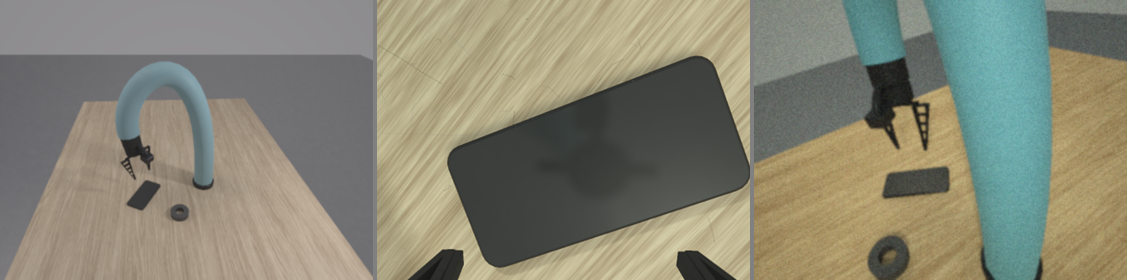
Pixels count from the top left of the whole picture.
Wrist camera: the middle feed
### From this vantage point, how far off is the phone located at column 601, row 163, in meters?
0.182 m

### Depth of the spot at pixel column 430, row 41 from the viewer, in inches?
7.6 in

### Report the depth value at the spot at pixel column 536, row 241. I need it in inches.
7.4 in

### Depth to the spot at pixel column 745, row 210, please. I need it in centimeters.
18.6 cm

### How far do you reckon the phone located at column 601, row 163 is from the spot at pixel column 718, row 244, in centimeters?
7.9 cm

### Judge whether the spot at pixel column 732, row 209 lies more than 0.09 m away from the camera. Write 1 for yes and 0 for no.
1

